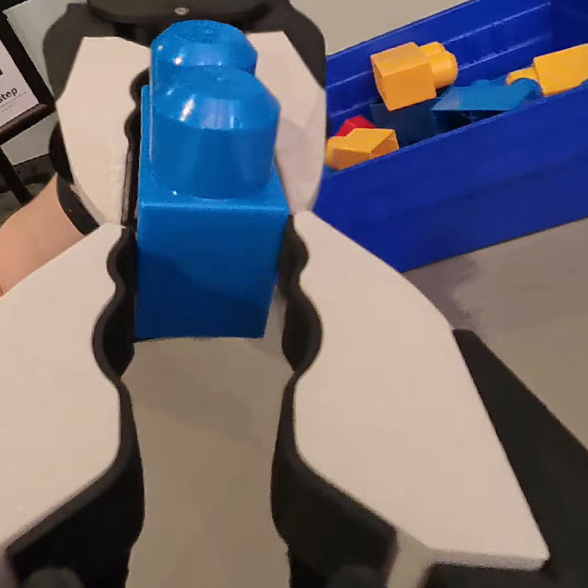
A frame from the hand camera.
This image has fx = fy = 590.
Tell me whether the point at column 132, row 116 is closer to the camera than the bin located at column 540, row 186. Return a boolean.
True
